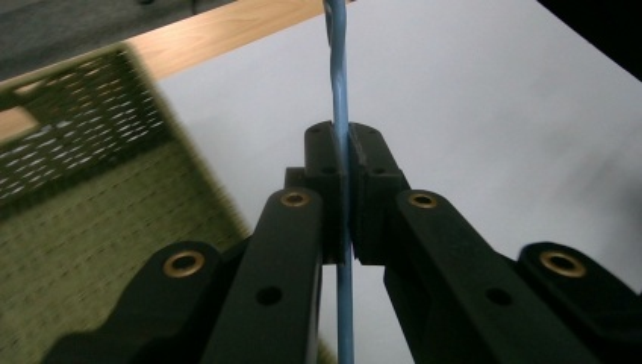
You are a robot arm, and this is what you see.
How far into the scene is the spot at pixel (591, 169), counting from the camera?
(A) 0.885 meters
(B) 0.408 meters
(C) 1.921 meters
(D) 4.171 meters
(B) 0.408 meters
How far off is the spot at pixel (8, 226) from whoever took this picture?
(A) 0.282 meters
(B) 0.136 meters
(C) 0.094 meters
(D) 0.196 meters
(A) 0.282 meters
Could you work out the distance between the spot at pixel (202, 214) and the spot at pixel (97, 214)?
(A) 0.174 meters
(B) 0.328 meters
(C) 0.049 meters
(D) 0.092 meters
(D) 0.092 meters
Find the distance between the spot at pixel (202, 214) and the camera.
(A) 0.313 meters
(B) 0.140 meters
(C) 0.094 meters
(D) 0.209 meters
(A) 0.313 meters
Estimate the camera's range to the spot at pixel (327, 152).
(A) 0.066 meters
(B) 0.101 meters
(B) 0.101 meters
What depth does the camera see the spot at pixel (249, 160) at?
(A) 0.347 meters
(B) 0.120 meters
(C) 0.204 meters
(A) 0.347 meters
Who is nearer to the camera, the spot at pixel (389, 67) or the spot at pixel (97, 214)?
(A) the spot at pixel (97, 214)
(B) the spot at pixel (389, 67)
(A) the spot at pixel (97, 214)
